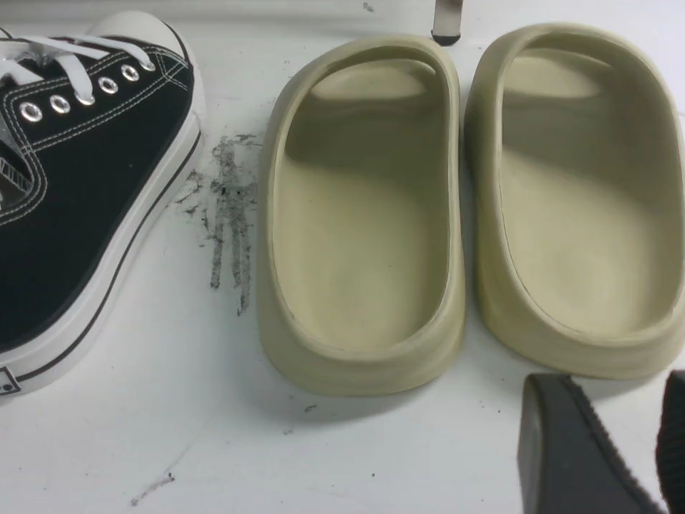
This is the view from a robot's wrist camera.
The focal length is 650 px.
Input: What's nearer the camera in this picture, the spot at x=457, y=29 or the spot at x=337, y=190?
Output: the spot at x=337, y=190
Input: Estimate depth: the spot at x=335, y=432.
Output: about 25 centimeters
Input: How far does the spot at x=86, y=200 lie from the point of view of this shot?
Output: about 29 centimeters
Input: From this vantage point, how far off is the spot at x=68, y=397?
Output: about 27 centimeters
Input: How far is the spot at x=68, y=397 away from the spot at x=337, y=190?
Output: about 15 centimeters
